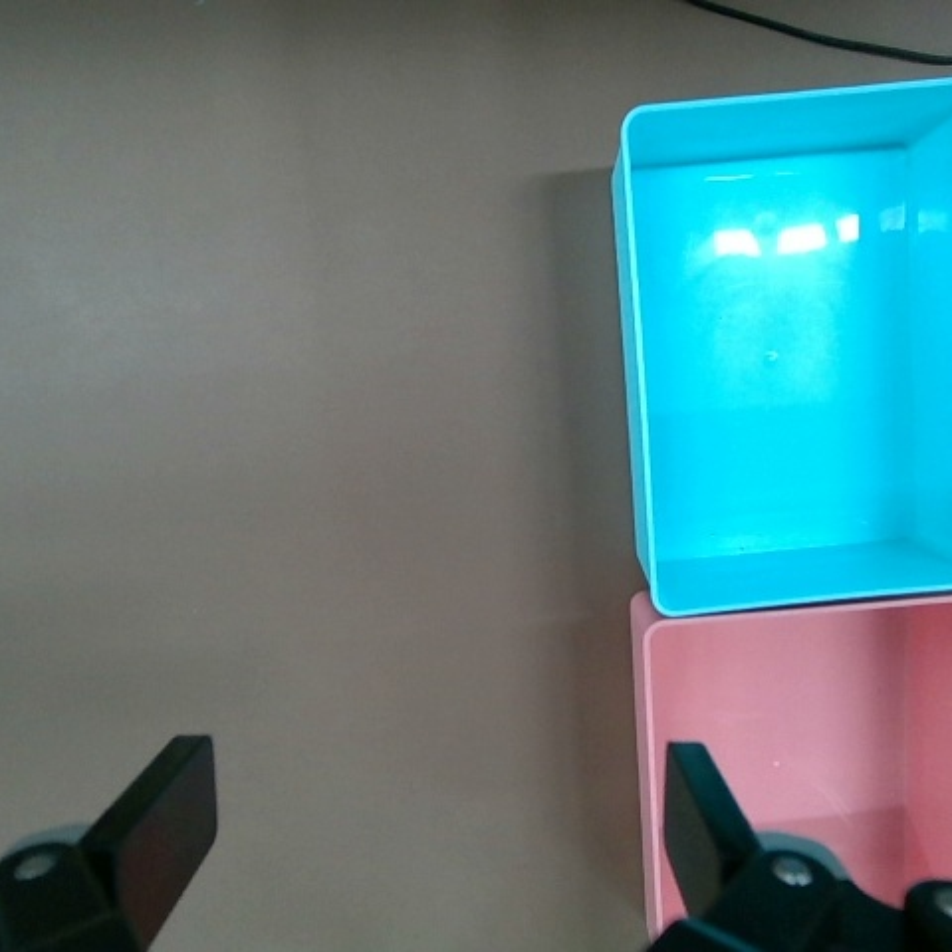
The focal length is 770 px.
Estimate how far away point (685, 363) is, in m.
0.581
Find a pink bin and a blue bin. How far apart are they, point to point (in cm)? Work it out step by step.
Pink bin: at (845, 718), depth ≈ 61.6 cm
Blue bin: at (816, 242), depth ≈ 57.1 cm
Difference in the image plane ≈ 37.3 cm
Depth difference = 61.6 - 57.1 = 4.5 cm
Distance = √(difference in the image plane² + depth difference²) = √(37.3² + 4.5²) = 37.6 cm
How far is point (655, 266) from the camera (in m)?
0.572
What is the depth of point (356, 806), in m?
0.624
